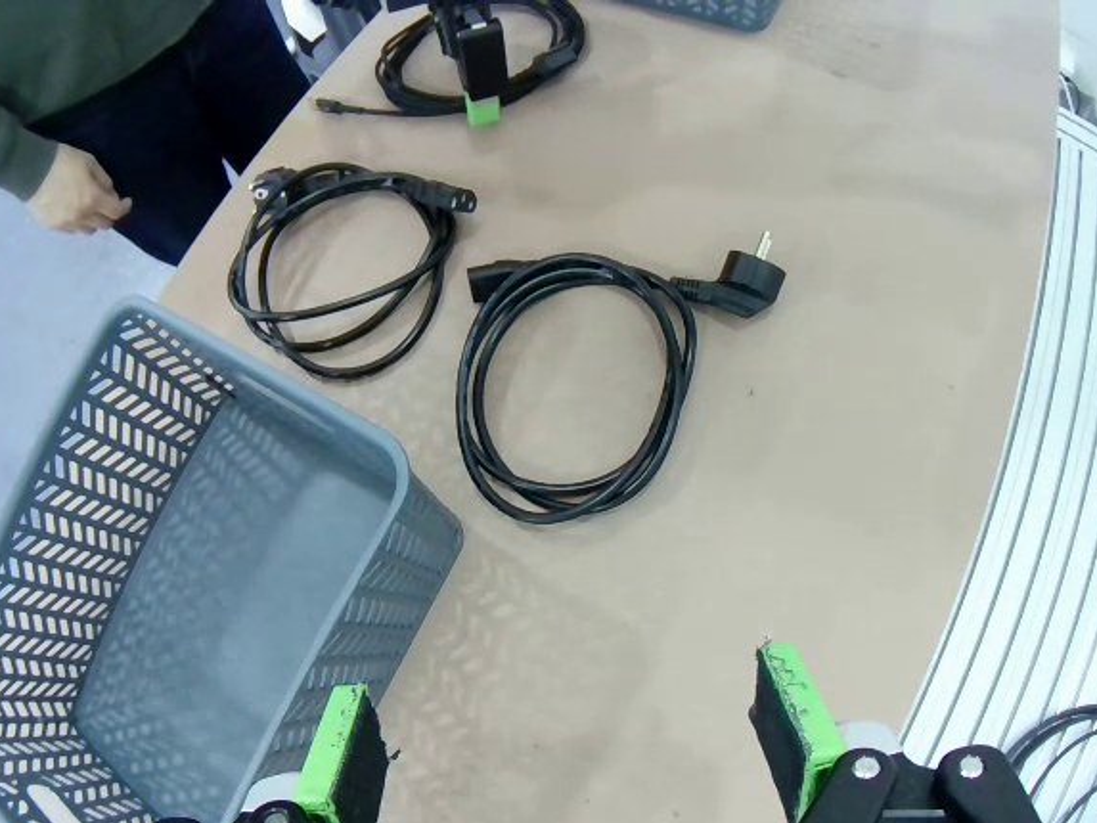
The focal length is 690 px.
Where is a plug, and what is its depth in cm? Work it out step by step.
Pixel: (747, 286)
Opposite edges: (724, 263), (751, 316)
Apparent span = √((751 − 724)² + (316 − 263)²) = 59 px
Actual span ≈ 3.5 cm
Distance = focal length × actual span / apparent span = 690 × 3.5 / 59 = 40.9 cm
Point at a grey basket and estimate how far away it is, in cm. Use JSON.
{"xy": [224, 550], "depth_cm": 41.3}
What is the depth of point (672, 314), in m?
0.41
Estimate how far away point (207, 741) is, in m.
0.38
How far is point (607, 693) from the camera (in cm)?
36.6
